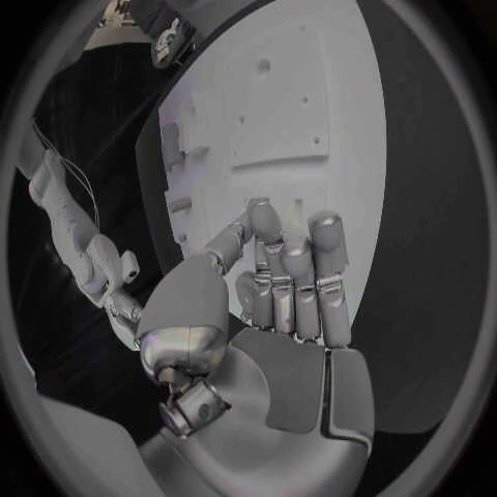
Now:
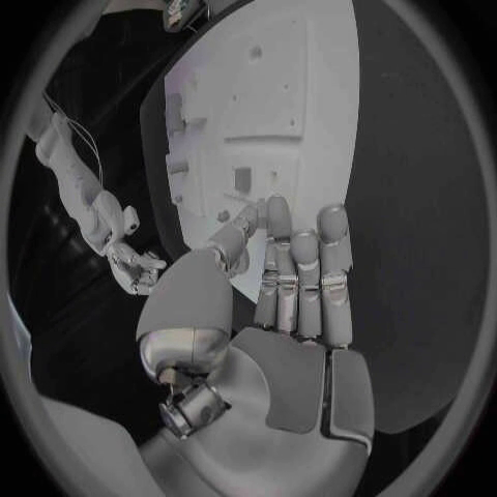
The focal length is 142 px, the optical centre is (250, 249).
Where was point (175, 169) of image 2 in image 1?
[176, 206]
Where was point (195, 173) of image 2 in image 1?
[199, 209]
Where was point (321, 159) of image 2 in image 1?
[352, 180]
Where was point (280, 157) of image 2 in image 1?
[304, 183]
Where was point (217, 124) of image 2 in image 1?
[223, 152]
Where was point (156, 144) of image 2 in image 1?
[154, 181]
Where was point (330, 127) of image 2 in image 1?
[359, 142]
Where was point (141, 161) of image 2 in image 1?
[140, 199]
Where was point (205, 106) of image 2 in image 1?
[206, 132]
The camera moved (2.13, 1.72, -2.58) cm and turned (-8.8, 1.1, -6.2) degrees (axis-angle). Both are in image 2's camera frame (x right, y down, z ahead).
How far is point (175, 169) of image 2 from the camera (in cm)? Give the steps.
Same point in image 1: (176, 206)
Lens distortion: too large to triangulate
Estimated depth ≈ 21.4 cm
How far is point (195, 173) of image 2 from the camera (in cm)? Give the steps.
Same point in image 1: (199, 209)
Lens distortion: too large to triangulate
Estimated depth ≈ 22.8 cm
